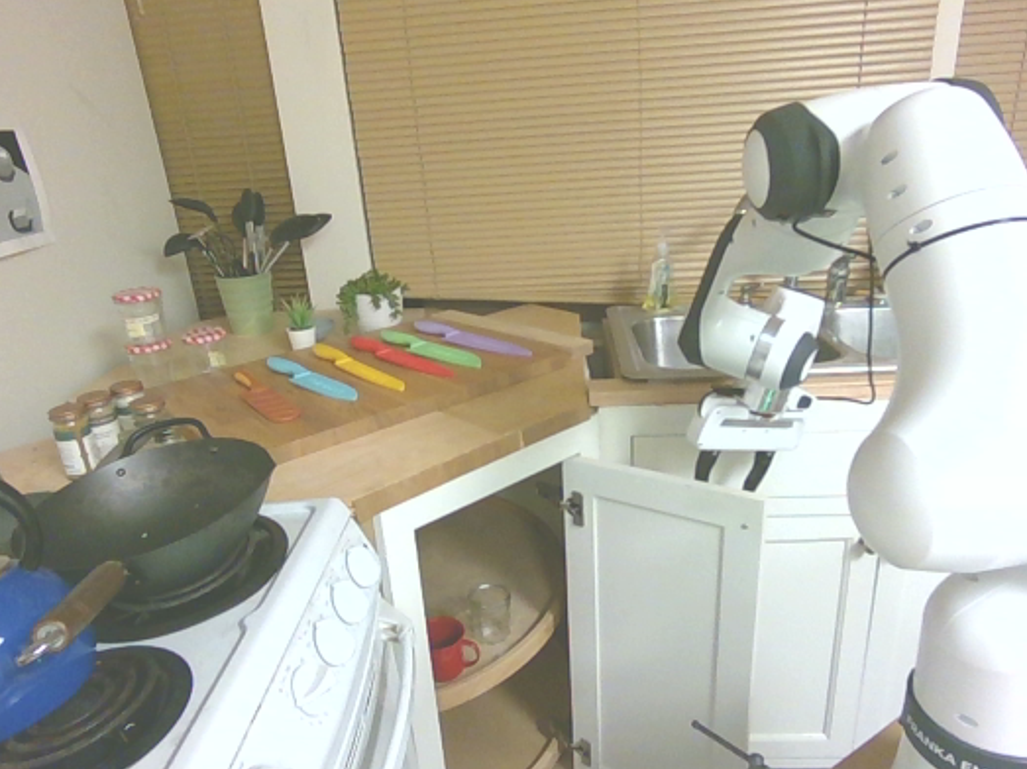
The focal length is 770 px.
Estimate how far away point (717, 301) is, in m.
0.988
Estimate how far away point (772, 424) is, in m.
1.178
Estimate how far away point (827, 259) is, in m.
0.838
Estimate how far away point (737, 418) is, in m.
1.150
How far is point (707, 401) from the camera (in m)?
1.132
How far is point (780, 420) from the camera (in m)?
1.179
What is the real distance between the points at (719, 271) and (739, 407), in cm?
26.4
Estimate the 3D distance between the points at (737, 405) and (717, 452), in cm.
8.4
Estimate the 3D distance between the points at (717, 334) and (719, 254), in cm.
13.6
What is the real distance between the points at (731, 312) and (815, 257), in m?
0.206
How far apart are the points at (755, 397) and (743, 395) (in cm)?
1.8
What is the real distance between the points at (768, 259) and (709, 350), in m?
0.193
